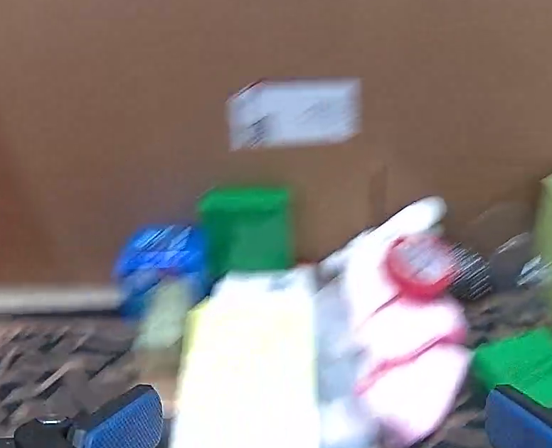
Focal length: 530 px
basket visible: no
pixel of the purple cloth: not in view
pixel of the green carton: (249, 227)
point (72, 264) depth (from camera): 0.393 m
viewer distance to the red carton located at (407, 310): not in frame
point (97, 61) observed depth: 0.327 m
